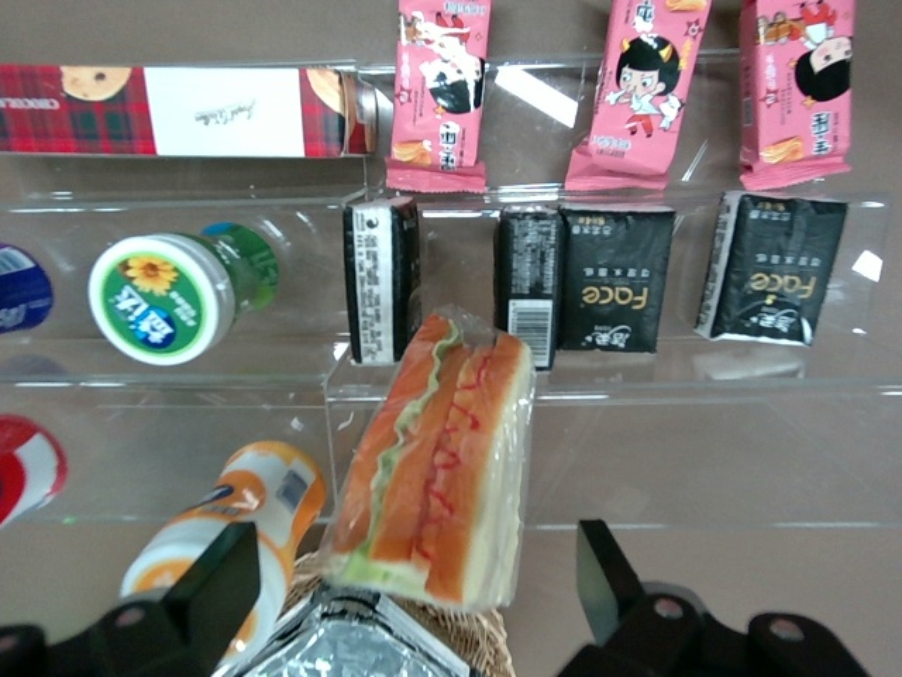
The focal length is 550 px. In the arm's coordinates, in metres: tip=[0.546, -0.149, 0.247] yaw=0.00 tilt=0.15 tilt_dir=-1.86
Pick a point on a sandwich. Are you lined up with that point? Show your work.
Sandwich: at (436, 459)
Going straight down, the gripper lands at: (427, 499)
Error right in the image ≈ 0.002 m
Error up in the image ≈ 0.005 m
Image right, in the arm's axes = (cos(yaw), sin(yaw)) = (cos(0.00), sin(0.00)) = (1.000, 0.000)
Image up, in the arm's axes = (-sin(yaw), cos(yaw)) = (0.000, 1.000)
Move = error right × image right + error up × image up = 0.002 × (1.000, 0.000) + 0.005 × (0.000, 1.000) = (0.002, 0.005) m
New position = tip + move = (0.546, -0.149) + (0.002, 0.005) = (0.548, -0.144) m
Distance to move = √(0.002² + 0.005²) = 0.005 m
Lined up (within 0.02 m)? 0.005 < 0.02, so yes
